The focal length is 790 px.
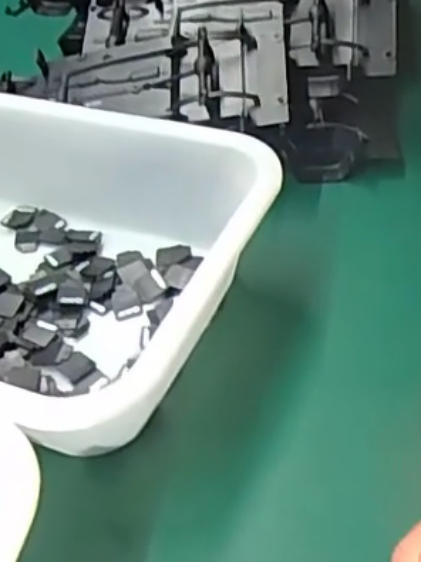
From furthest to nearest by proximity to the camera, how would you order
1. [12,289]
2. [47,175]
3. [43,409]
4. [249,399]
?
1. [47,175]
2. [12,289]
3. [249,399]
4. [43,409]

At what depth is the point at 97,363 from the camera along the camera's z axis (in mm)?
372

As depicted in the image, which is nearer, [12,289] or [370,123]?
[12,289]

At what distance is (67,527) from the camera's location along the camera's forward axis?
31.7cm

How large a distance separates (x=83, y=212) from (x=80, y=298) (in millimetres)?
70

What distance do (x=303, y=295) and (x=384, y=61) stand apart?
0.16 m

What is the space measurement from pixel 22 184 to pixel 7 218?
2.2cm

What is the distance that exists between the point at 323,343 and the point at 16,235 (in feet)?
0.61

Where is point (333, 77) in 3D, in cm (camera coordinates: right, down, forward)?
(7.4, -12.2, 46.9)

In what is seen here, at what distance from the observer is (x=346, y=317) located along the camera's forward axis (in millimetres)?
382

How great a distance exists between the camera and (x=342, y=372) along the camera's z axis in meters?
0.36

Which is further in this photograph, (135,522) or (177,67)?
(177,67)

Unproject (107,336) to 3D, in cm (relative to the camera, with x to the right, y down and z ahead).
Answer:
(-5.0, 2.6, 38.5)

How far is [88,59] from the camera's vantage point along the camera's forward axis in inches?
18.94

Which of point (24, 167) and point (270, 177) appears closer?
point (270, 177)

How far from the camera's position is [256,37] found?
457 millimetres

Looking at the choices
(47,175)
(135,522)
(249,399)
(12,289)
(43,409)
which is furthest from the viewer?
(47,175)

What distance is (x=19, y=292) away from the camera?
40.4cm

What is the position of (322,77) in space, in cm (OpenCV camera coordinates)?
(6.7, -12.3, 47.1)

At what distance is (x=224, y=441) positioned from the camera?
0.33 m

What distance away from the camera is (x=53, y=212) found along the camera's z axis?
1.499ft

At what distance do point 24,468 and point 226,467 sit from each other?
89mm

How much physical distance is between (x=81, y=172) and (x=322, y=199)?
0.449 ft
